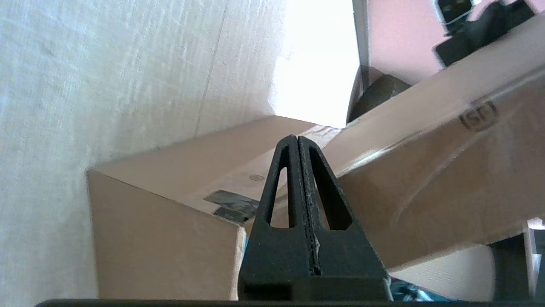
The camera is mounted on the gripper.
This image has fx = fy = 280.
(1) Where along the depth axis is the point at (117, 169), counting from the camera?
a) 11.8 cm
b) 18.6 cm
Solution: b) 18.6 cm
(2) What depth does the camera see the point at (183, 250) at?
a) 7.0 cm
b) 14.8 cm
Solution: b) 14.8 cm
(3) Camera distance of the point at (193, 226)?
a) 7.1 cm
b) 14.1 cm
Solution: b) 14.1 cm
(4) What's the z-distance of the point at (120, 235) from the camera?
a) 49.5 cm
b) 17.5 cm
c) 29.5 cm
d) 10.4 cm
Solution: b) 17.5 cm
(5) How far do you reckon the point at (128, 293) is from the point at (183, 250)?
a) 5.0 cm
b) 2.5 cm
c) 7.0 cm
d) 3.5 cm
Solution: c) 7.0 cm
